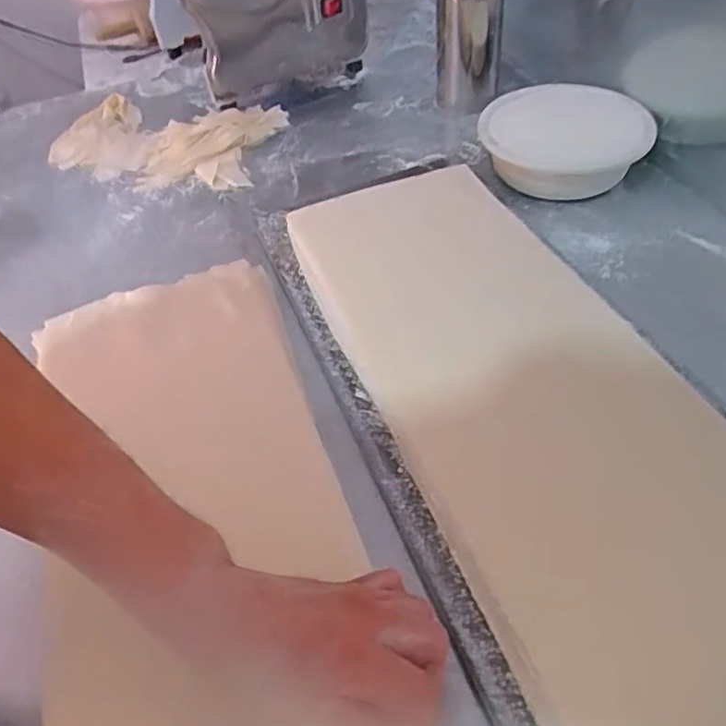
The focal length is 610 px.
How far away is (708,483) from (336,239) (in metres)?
0.43

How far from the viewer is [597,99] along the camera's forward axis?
76.4 cm

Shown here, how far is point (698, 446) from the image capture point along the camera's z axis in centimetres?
43.6

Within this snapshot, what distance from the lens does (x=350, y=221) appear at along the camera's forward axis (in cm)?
68.6

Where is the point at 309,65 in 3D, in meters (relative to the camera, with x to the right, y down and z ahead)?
(-0.086, -0.485, 0.989)

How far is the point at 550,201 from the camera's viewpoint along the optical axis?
2.348ft

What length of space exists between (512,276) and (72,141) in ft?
2.32

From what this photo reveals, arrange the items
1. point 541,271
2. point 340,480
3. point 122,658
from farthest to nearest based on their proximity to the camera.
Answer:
point 541,271, point 340,480, point 122,658

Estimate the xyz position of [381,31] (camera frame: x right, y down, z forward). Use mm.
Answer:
(33, -608, 1112)

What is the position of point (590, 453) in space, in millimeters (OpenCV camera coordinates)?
(175, 69, 465)

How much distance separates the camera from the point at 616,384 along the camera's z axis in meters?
0.47

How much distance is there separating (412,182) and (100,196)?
0.43 metres

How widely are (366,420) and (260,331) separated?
0.16 metres

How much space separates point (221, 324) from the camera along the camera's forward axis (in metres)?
0.60

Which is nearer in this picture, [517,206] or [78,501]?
[78,501]

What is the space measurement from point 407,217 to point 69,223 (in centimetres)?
44.4

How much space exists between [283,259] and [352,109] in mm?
393

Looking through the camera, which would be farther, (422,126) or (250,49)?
(250,49)

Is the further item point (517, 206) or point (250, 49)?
point (250, 49)

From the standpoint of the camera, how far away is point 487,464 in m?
0.49

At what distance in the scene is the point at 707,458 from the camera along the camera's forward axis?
0.43 m

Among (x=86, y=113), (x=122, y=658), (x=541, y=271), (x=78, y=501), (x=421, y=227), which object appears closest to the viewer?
(x=78, y=501)

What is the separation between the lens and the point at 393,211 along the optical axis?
27.11 inches
